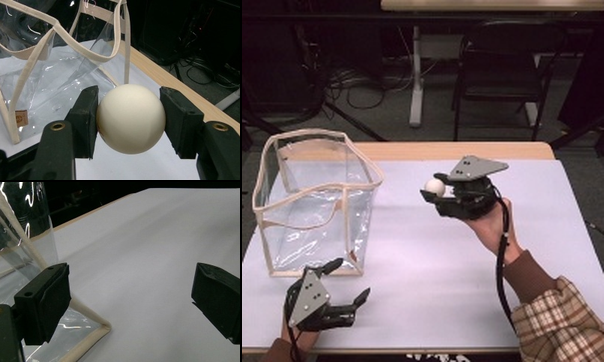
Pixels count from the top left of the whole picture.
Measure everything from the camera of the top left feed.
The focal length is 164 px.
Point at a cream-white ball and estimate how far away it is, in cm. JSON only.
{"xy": [130, 118], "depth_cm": 8.2}
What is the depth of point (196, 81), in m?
1.54
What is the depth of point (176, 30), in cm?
144.2
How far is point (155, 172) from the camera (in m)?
0.27
